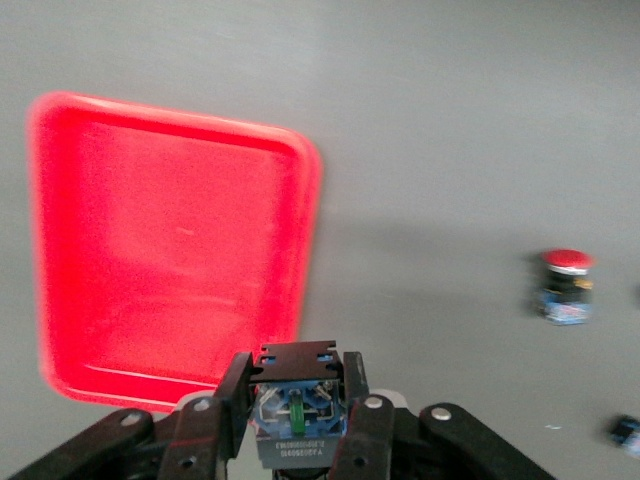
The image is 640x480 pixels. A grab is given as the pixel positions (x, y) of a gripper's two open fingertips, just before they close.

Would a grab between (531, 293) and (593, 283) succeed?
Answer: Yes

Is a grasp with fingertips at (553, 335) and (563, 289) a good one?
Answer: No

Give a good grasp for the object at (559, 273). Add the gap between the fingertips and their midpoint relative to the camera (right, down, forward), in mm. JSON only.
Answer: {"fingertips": [[539, 286], [589, 283]], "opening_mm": 53, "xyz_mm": [261, 44, 416]}

